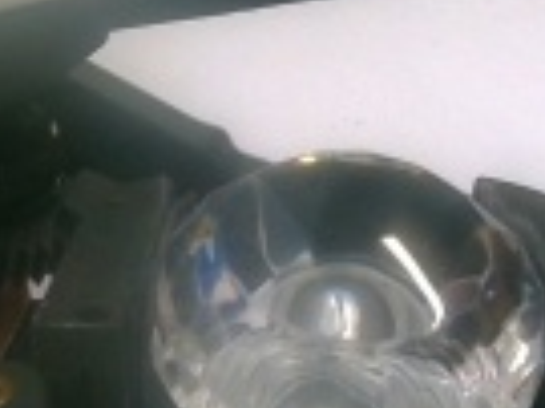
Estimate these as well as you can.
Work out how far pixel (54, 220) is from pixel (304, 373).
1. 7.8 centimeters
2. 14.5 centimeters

1. 7.8 centimeters

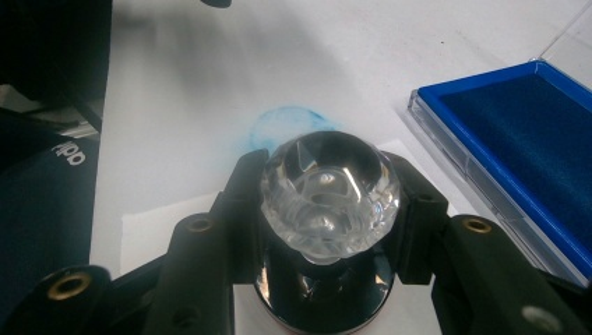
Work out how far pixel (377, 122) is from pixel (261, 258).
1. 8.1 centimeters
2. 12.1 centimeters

2. 12.1 centimeters

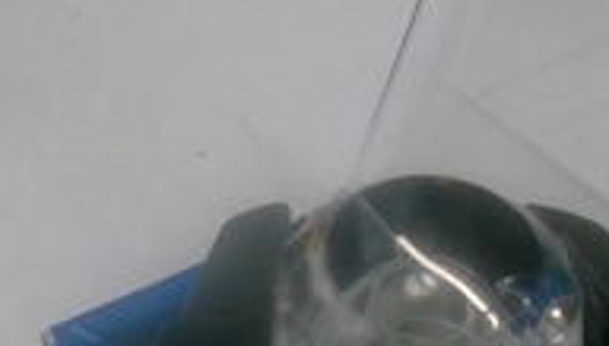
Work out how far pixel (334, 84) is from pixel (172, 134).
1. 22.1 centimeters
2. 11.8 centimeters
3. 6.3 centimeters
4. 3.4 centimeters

3. 6.3 centimeters

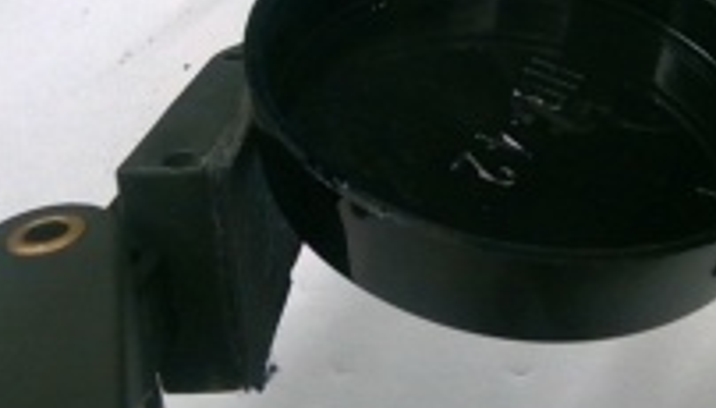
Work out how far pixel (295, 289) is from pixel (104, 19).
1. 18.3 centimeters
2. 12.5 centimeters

2. 12.5 centimeters

